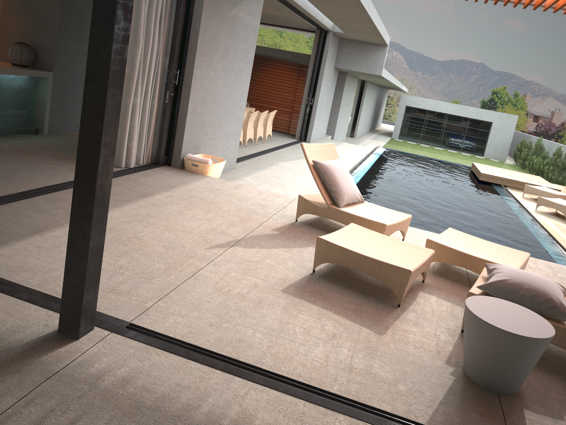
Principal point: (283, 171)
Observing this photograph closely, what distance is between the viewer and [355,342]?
2935 mm

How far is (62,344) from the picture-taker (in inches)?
92.6

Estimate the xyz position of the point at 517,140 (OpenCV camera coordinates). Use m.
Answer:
(15.57, -2.07, 32.50)

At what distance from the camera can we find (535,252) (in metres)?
6.99

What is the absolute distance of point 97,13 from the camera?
2.14 m

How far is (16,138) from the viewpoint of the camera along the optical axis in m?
6.48

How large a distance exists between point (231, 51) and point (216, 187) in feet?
8.11

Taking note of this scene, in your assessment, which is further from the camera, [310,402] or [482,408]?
[482,408]

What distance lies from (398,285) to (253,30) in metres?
5.70

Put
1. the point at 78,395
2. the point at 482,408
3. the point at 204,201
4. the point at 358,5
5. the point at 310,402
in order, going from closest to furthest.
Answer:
the point at 78,395 < the point at 310,402 < the point at 482,408 < the point at 204,201 < the point at 358,5

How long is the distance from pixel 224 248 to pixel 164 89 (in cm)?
318

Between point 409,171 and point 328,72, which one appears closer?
point 409,171

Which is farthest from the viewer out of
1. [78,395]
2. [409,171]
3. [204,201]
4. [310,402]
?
[409,171]

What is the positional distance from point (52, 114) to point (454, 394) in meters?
6.56

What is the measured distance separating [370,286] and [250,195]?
2455 mm

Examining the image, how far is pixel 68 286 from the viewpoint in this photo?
238 cm

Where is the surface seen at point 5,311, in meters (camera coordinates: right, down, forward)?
(-1.44, 0.73, 2.53)

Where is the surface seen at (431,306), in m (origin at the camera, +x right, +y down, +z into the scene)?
(1.12, 1.01, 3.67)

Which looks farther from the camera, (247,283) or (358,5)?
(358,5)

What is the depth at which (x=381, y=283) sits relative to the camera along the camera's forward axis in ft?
12.9

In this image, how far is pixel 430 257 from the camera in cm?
395

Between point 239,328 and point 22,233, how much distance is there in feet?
6.13

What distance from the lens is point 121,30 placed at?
2182mm
